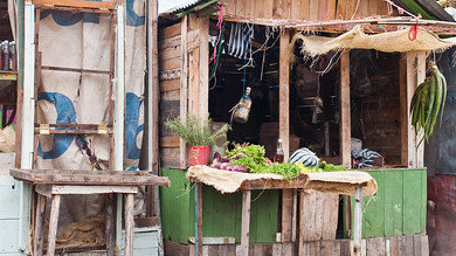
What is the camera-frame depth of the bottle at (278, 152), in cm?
814.5
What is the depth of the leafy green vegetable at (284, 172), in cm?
731.2
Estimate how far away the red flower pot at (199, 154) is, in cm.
778.9
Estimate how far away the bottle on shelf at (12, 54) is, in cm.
784.8
